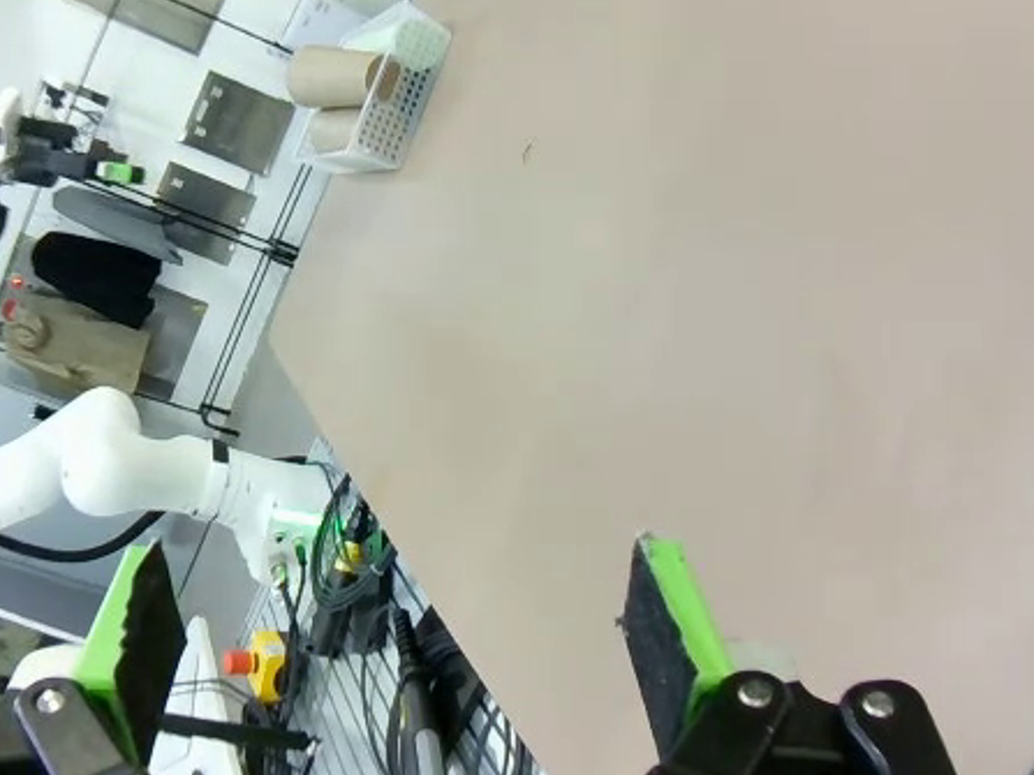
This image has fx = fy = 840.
2 inches of clearance, enough for the tan cup @ column 327, row 75? Write 1 for yes and 0 for no.
0
